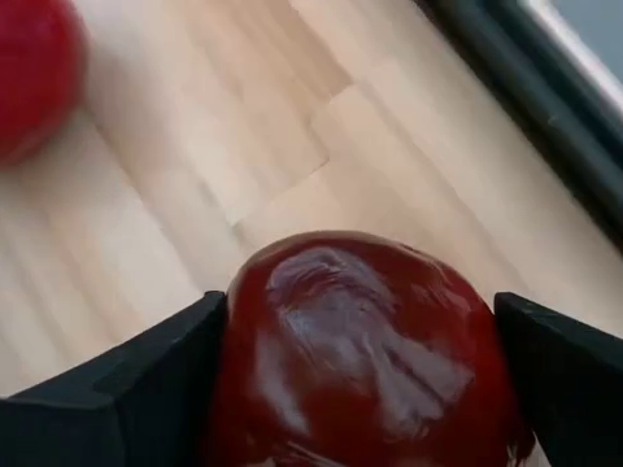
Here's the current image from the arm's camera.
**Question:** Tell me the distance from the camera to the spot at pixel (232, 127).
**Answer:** 16.8cm

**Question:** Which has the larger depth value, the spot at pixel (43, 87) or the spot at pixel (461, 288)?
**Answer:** The spot at pixel (43, 87)

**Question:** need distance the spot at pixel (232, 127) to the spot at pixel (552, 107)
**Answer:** 11.8cm

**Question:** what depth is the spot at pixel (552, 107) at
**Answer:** 14.3cm

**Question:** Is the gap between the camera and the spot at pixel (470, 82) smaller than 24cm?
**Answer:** Yes

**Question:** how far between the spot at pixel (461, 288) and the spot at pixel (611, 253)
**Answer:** 9.4cm

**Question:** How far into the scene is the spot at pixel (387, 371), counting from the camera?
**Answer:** 7.5cm

